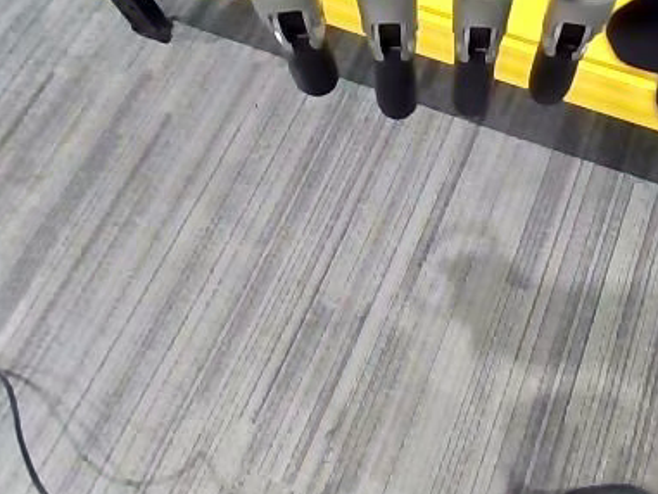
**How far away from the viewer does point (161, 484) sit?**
0.639 m

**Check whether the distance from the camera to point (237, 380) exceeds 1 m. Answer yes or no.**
No

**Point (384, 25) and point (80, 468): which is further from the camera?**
Point (80, 468)

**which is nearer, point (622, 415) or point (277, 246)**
Point (622, 415)

